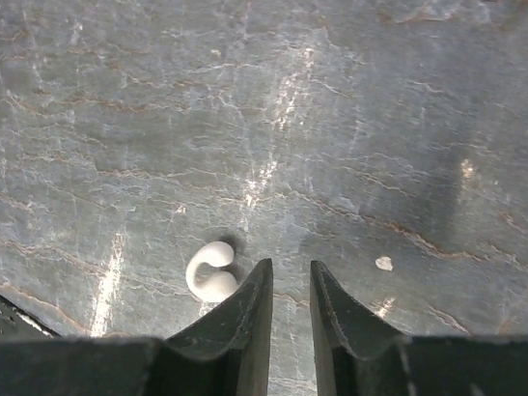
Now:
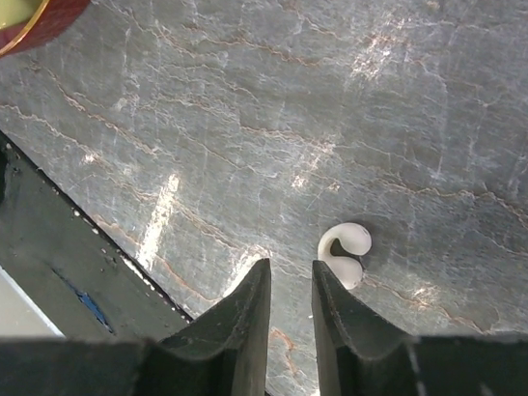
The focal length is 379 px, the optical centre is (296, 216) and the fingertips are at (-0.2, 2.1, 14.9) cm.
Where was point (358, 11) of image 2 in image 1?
[164, 63]
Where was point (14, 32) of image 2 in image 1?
out of view
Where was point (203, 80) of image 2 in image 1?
[58, 137]
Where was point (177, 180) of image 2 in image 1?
[54, 229]
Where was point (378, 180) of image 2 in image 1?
[213, 196]
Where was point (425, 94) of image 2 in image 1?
[228, 121]
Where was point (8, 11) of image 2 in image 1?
out of view
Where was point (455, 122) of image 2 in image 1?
[254, 139]
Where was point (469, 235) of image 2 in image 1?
[289, 228]
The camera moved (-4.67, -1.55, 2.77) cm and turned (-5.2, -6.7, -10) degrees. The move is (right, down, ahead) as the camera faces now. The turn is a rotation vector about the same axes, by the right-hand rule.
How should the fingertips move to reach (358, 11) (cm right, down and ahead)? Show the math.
Same point in image 1: (164, 63)
Lens distortion: small
Without the rotation = (164, 63) rotated by (5.2, 6.7, 10) degrees = (239, 9)
Parallax in x = 239 - 358 = -119 px
Pixels from centre = 239 - 296 = -57 px
Depth = (focal length · move right - pixels from centre · move ahead) / parallax = (379 · (-4.67) - (-57) · 2.77) / (-119) = (-1769.93 - (-157.89)) / (-119) = -1612.04 / (-119) = 13.5 cm
Right of the camera = (x - centre x) · depth / focal length = (358 - 296) · 13.5 / 379 = 2.2 cm
Down from the camera = (y - centre y) · depth / focal length = (11 - 216) · 13.5 / 379 = -7.3 cm
Offset = (right, down, depth) - fingertips = (2.2, -7.3, 13.5) - (-0.2, 2.1, 14.9) = (2.4, -9.4, -1.4) cm
If I closed now, would that point be between the fingertips? no
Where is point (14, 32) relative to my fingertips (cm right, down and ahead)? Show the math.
Same point in image 1: out of view, so can't triangulate
Estimated depth ≈ 18.6 cm
Right of the camera ≈ -14.0 cm
Down from the camera ≈ -9.1 cm
Offset = (right, down, depth) - fingertips = (-14.0, -9.1, 18.6) - (-0.2, 2.1, 14.9) = (-13.8, -11.2, 3.7) cm
If I closed now, would that point be between the fingertips? no
